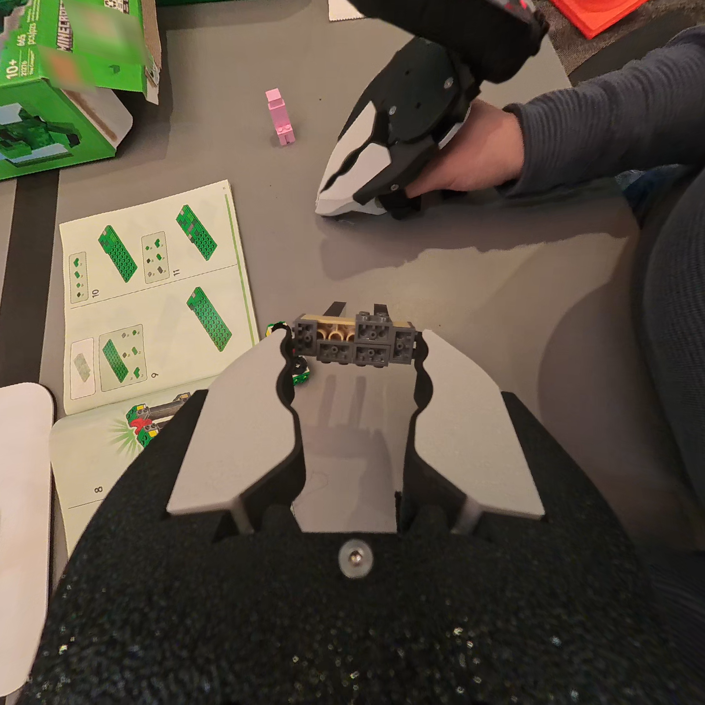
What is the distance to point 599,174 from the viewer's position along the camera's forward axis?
0.249 m

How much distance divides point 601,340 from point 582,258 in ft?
0.254

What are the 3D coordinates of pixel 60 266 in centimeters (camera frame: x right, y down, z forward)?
(-29.2, -8.6, 29.5)

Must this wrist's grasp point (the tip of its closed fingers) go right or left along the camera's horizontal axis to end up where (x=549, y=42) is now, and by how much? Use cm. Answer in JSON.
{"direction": "right", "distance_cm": 21.9}

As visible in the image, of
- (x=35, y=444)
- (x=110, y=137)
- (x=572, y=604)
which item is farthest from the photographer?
(x=110, y=137)

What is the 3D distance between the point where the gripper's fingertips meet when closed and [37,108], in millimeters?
376

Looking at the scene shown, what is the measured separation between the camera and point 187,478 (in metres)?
0.066

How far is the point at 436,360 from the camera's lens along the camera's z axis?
106 millimetres

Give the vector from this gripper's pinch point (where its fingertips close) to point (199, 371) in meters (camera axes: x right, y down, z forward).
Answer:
(-0.134, 0.025, 0.115)

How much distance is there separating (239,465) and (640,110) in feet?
1.114

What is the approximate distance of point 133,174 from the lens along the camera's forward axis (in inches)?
12.50

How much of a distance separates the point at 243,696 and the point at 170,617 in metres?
0.015

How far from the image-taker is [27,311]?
11.20 inches

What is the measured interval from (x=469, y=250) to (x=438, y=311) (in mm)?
68

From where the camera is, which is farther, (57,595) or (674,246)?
(674,246)

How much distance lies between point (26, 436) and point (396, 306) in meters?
0.337

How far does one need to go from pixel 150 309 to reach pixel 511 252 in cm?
33.9

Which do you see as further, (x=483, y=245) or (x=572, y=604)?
(x=483, y=245)

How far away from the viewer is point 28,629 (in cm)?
21.7

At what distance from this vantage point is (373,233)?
286mm

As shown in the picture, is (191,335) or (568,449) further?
(191,335)

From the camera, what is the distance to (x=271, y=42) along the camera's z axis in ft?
1.161

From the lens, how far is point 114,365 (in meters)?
0.264

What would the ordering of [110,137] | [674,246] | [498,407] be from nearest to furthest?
[498,407]
[674,246]
[110,137]

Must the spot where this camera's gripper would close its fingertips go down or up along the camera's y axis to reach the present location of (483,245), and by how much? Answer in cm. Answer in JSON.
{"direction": "up", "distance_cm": 9.1}

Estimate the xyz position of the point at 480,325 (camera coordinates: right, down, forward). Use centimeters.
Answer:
(11.2, -2.4, 25.9)

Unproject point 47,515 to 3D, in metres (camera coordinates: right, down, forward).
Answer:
(-0.243, 0.130, 0.235)
